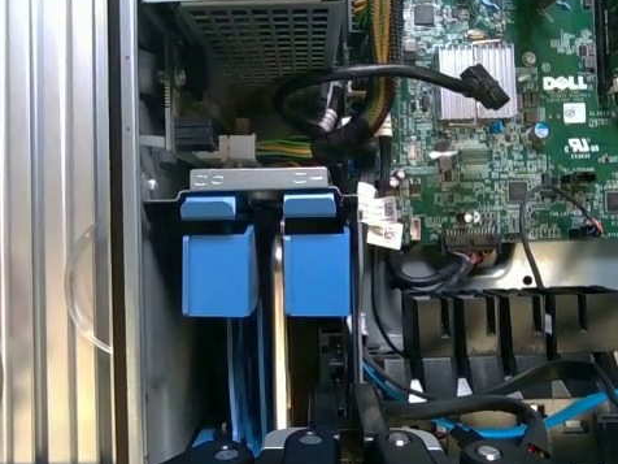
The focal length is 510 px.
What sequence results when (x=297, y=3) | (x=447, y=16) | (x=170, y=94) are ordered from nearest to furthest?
(x=297, y=3)
(x=170, y=94)
(x=447, y=16)

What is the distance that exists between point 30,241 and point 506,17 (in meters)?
0.328

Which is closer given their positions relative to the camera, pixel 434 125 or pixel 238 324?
pixel 238 324

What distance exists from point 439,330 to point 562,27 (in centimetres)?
20.4

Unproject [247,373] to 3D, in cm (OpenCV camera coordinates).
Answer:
(-2.2, 5.1, 18.8)

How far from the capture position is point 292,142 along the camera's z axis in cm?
23.1

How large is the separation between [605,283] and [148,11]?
0.991 ft

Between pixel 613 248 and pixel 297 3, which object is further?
pixel 613 248

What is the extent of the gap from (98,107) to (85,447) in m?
0.218

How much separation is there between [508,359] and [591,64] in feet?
0.623

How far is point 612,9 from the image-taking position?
0.942 ft

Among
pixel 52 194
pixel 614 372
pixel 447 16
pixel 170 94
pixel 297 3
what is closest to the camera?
pixel 297 3

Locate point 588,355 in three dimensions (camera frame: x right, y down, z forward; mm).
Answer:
(124, 55, 228)

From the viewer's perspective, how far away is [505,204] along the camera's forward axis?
0.988 feet

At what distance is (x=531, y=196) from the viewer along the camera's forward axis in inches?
11.86

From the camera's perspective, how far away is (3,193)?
12.85 inches

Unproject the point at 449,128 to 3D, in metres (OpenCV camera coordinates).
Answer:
(0.083, -0.062, 0.300)

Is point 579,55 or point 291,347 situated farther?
point 579,55

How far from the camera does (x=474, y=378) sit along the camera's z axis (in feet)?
0.735

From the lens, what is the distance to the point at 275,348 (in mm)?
171

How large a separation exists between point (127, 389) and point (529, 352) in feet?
0.553

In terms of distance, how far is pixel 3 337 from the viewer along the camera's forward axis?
0.328 metres

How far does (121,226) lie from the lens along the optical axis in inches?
5.90
